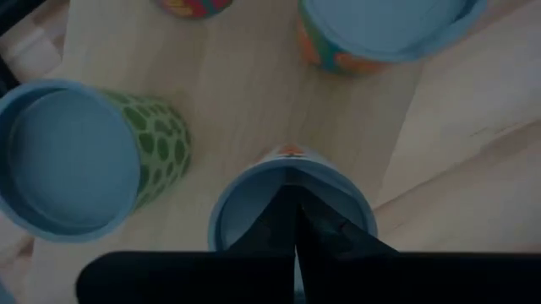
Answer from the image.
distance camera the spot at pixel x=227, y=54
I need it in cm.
14.8 cm

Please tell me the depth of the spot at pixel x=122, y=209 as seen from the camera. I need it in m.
0.103 m

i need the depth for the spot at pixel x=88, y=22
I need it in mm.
148 mm

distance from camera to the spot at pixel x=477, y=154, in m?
0.291 m

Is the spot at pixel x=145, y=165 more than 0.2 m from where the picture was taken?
no

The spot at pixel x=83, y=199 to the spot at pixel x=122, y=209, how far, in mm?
24 mm

